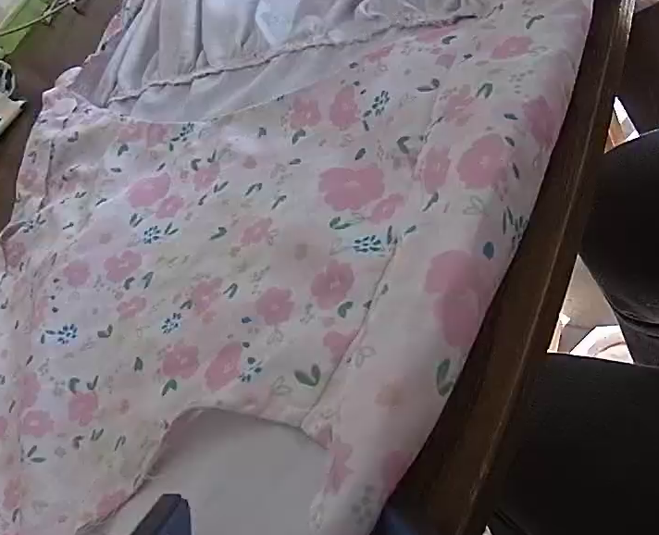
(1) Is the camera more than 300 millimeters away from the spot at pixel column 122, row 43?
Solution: Yes.
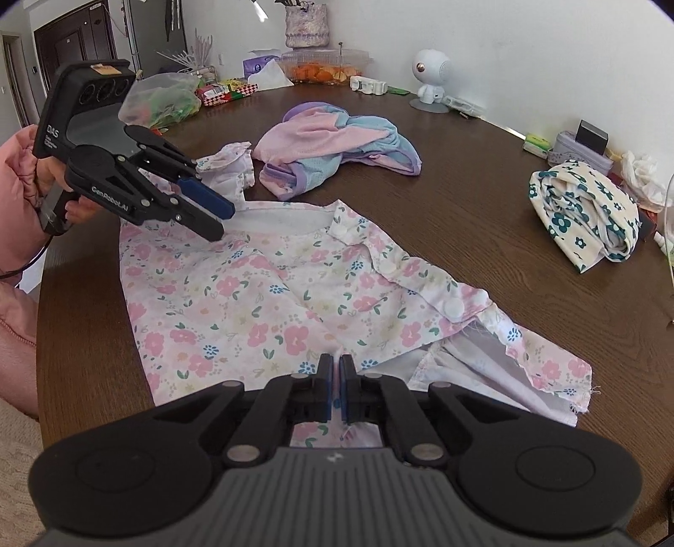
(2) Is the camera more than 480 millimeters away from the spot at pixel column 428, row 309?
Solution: No.
